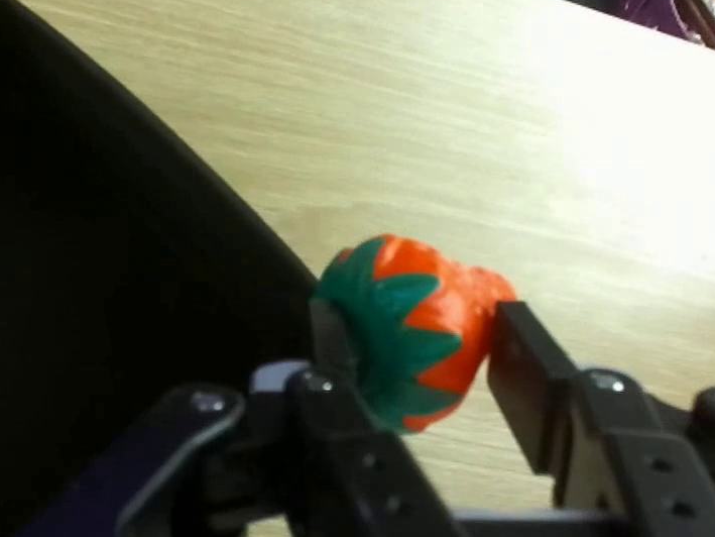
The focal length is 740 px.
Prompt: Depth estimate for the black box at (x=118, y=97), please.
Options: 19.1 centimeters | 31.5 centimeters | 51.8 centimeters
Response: 19.1 centimeters

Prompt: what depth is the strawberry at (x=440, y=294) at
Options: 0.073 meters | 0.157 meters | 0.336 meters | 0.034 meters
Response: 0.157 meters

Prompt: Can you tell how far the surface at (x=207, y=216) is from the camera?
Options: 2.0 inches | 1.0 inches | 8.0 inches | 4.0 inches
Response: 8.0 inches

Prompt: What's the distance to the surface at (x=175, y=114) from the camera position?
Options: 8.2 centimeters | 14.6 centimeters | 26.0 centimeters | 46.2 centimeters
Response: 26.0 centimeters

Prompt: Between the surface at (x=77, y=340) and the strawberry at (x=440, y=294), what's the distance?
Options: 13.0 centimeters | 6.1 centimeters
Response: 13.0 centimeters

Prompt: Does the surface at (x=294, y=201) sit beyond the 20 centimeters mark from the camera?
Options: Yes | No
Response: Yes

